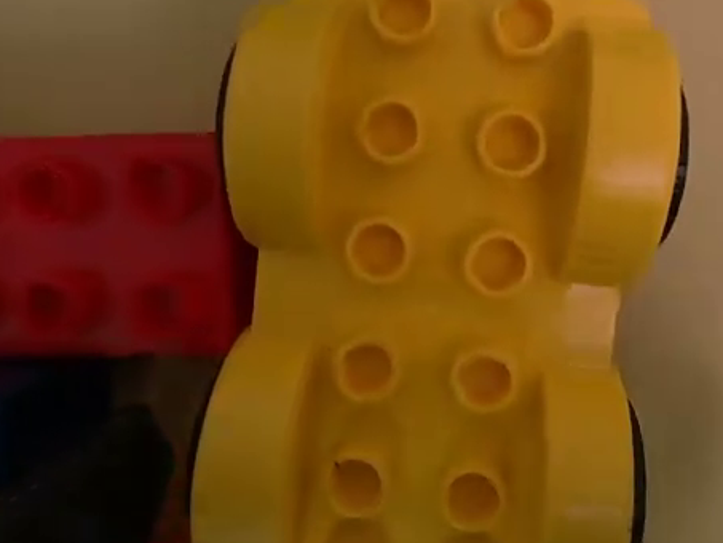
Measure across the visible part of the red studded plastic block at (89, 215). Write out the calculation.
Actual span ≈ 3.1 cm
Edges: (89, 136), (91, 353)
Span in pixels = √((91 − 89)² + (353 − 136)²) = 217 px
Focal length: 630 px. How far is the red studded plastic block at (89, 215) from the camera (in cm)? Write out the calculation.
Depth = focal length × actual span ÷ span in pixels = 630 × 3.1 ÷ 217 = 9.0 cm
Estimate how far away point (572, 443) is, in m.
0.077
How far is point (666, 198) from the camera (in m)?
0.076
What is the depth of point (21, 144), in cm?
8.7
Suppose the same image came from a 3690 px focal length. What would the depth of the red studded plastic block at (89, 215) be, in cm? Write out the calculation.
Depth = focal length × actual span ÷ span in pixels = 3690 × 3.1 ÷ 217 = 52.7 cm
